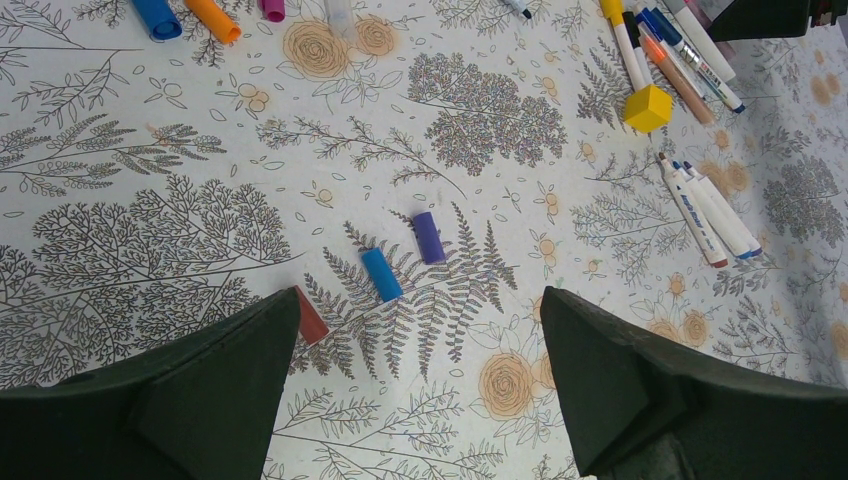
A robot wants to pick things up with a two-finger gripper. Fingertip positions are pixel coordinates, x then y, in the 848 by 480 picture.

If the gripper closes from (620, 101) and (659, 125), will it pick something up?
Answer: Yes

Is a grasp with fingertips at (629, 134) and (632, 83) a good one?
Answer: Yes

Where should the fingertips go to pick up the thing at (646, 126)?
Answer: [[614, 88], [664, 136]]

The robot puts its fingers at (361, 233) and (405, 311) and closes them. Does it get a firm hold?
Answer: Yes

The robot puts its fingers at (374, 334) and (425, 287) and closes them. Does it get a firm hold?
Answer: No

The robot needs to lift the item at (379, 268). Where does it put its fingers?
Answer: [[350, 296], [407, 258]]

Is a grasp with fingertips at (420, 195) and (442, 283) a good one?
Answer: Yes

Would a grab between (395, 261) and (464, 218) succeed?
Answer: No

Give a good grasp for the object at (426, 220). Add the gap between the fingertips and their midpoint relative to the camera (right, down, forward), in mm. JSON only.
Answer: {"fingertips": [[414, 194], [444, 284]], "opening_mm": 58, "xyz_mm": [2, -3, 264]}

